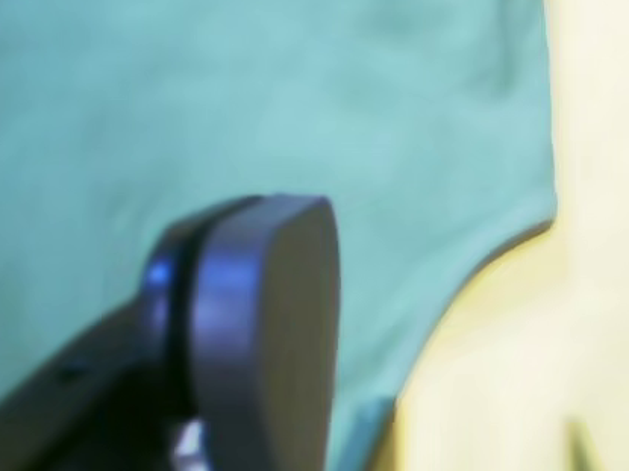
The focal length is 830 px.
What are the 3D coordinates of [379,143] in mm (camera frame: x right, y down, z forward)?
(21, -28, 256)

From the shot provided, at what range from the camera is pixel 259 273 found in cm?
8.6

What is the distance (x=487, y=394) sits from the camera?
248 millimetres

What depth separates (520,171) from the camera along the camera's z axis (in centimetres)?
25.9

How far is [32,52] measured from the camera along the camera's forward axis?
252 mm

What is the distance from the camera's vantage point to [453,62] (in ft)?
0.866

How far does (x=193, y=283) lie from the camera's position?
8.6 cm

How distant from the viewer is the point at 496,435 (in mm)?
246

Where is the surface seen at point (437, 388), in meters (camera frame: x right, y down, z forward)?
(0.038, 0.046, 0.247)

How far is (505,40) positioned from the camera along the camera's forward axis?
0.876 ft

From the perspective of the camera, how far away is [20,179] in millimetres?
247
